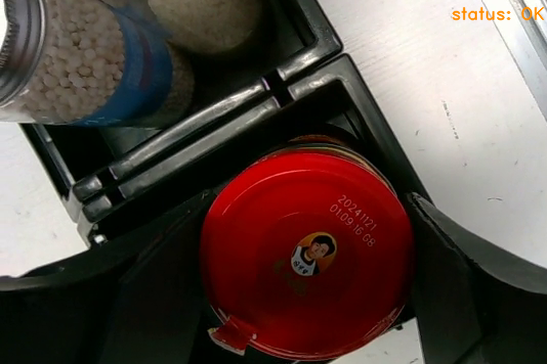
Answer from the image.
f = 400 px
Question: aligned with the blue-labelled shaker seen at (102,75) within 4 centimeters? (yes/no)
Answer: no

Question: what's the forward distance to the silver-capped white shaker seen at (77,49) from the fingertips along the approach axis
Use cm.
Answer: 3.4

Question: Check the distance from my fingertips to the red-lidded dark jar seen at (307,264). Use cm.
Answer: 4.2

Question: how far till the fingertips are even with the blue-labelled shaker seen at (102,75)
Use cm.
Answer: 4.2

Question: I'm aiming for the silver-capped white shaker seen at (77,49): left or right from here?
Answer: left

